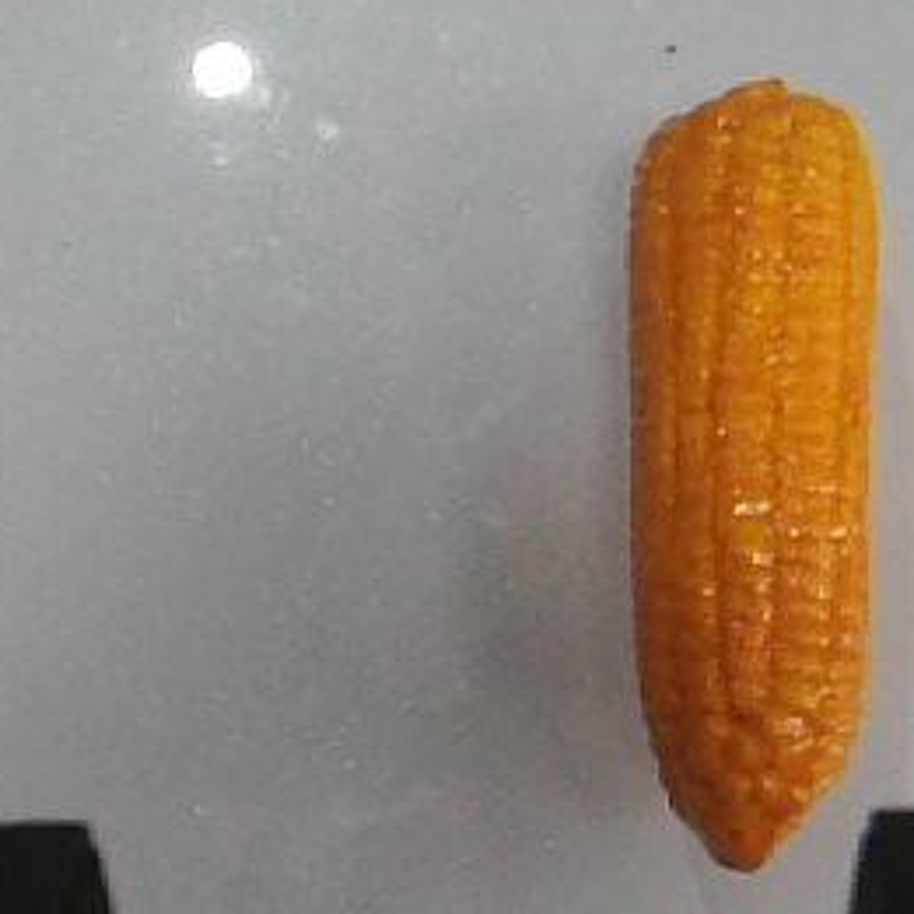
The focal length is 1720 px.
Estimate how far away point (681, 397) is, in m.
0.290
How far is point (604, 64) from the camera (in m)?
0.353
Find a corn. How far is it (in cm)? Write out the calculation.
Pixel: (751, 204)
Endpoints: (754, 85), (754, 866)
Apparent size = 866 - 85 = 781 px
Physical size ≈ 13.4 cm
Distance = focal length * physical size / apparent size = 1720 * 13.4 / 781 = 29.5 cm
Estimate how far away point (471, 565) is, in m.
0.325
